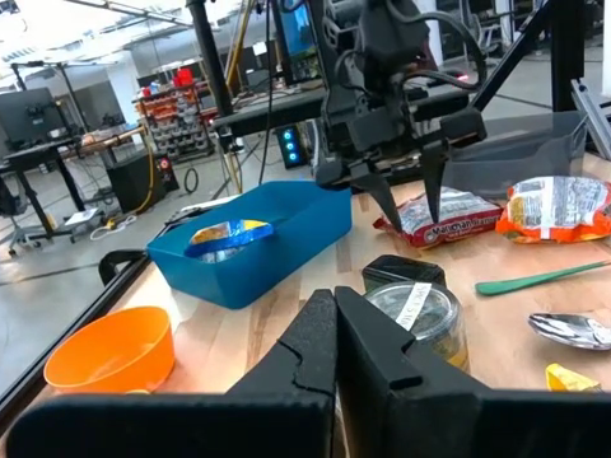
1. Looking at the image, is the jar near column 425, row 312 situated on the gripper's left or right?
right
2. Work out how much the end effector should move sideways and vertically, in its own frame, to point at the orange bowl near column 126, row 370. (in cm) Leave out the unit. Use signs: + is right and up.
-15.3, -17.6
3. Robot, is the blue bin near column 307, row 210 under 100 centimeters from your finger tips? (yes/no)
yes
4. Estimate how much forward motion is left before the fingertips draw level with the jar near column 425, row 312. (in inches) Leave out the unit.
3.1
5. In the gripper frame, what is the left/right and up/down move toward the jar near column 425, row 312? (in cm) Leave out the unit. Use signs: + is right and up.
5.5, -5.0
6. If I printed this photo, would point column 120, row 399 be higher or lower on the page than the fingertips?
lower
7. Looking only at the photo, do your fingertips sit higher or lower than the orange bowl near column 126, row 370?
higher
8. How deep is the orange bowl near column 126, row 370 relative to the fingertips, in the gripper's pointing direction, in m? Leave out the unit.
0.194
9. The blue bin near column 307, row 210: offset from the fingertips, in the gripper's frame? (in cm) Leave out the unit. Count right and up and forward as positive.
0.7, -9.8, 41.1
